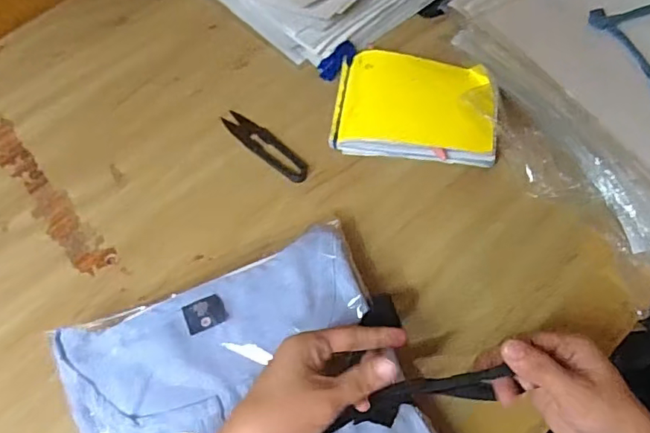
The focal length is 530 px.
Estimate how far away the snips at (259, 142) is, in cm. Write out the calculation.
Edges: (221, 116), (305, 180)
Actual size ≈ 9.4 cm
Size in pixels = √((305 − 221)² + (180 − 116)²) = 106 px
Distance from the camera = focal length × actual size / size in pixels = 530 × 9.4 / 106 = 47.0 cm
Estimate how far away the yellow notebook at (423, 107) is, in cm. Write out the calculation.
Edges: (336, 99), (497, 114)
Actual size ≈ 14.7 cm
Size in pixels = √((497 − 336)² + (114 − 99)²) = 162 px
Distance from the camera = focal length × actual size / size in pixels = 530 × 14.7 / 162 = 48.1 cm
